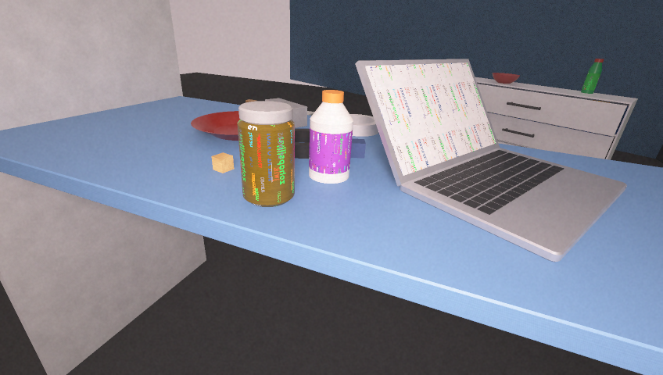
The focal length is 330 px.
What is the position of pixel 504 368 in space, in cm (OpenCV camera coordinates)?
(48.6, 50.8, 91.7)

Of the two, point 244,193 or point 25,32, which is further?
point 25,32

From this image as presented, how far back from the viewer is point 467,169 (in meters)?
0.53

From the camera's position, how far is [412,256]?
33.0 cm

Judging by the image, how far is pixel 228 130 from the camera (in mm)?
676

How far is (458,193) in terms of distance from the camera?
0.44 meters

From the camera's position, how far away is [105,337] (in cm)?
92.3

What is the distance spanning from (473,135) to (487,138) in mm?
46

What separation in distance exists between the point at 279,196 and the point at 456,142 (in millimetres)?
331

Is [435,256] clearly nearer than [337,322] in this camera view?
Yes

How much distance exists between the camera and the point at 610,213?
43.6 cm

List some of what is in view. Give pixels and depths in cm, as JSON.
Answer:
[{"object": "bottle", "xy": [330, 140], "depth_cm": 44.9}, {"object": "block", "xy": [358, 148], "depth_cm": 57.3}, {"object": "jar", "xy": [266, 152], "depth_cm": 36.9}, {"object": "laptop", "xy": [470, 161], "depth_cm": 55.6}]

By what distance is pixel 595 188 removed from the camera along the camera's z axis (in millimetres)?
479

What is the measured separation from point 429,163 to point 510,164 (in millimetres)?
158

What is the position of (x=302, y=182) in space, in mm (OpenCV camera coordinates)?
(-43, -7, 476)

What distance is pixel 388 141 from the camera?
0.46m

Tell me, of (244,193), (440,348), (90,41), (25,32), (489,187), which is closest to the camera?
(244,193)

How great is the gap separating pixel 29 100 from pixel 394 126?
2.360 feet
